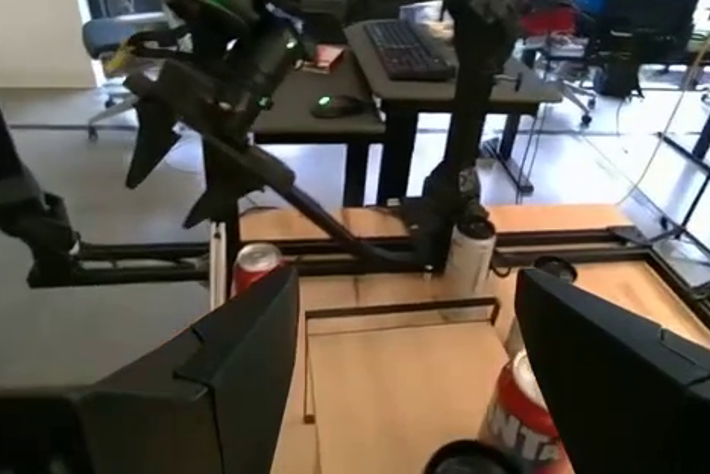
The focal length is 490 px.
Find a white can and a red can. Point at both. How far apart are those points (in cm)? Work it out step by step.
White can: pixel (475, 236), depth ≈ 65.6 cm
Red can: pixel (260, 255), depth ≈ 62.9 cm
Gap across the image ≈ 28.2 cm
Depth gap = 65.6 - 62.9 = 2.7 cm
Straight-line distance = √(gap across the image² + depth gap²) = √(28.2² + 2.7²) = 28.3 cm
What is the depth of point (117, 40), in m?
2.929
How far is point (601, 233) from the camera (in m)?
0.930
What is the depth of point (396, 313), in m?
0.530
